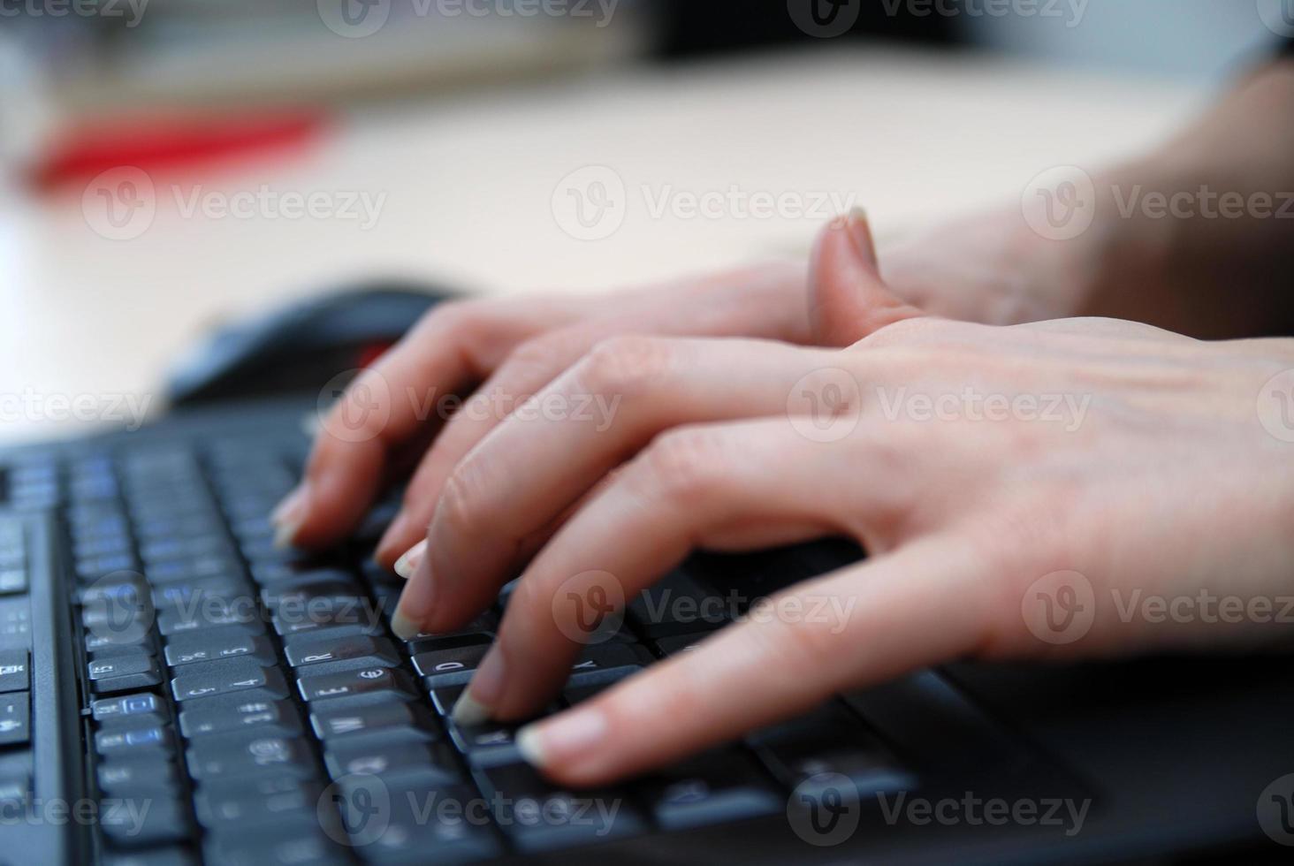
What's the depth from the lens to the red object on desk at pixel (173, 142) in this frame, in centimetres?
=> ~67.6 cm
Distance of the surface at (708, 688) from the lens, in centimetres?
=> ~26.4 cm
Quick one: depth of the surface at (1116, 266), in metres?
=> ~0.443 m
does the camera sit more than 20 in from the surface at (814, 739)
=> nope
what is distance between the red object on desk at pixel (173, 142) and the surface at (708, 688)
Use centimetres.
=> ~46.5 cm
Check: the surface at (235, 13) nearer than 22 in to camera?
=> nope
